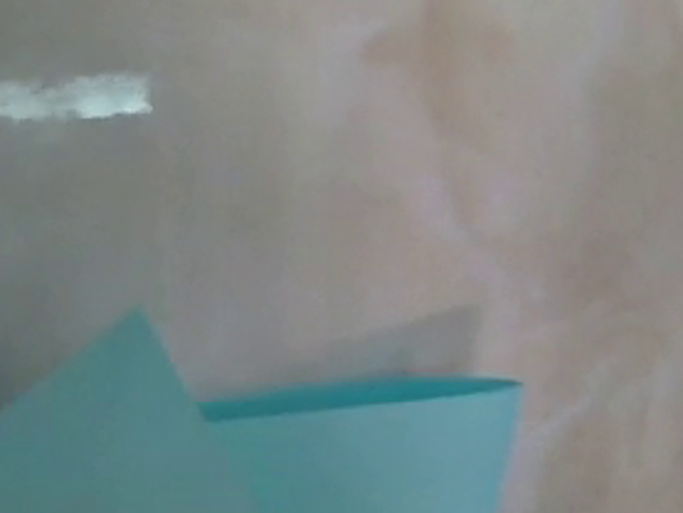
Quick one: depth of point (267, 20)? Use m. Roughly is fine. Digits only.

0.08

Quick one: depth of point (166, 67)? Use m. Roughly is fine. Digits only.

0.07

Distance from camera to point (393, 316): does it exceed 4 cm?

yes

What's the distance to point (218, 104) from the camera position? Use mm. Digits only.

77

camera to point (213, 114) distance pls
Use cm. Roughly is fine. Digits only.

8

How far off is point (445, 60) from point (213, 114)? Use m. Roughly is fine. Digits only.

0.03

